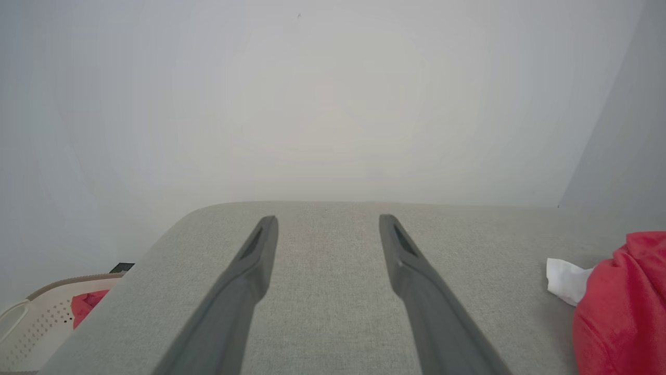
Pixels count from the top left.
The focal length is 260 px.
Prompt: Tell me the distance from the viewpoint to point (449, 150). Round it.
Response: Maybe 22 inches.

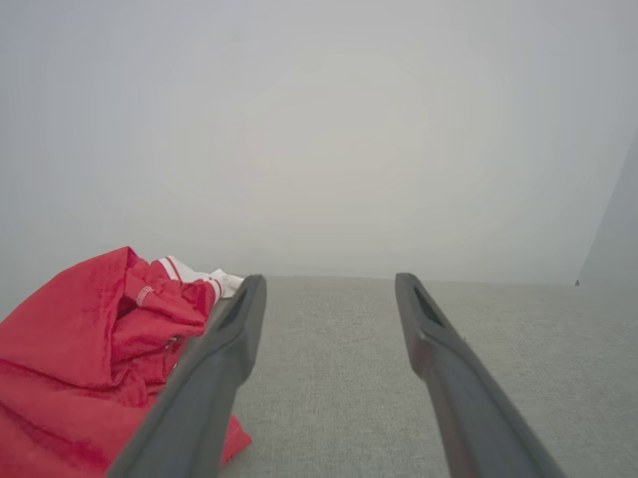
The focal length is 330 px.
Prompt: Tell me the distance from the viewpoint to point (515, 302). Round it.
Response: Maybe 15 inches.

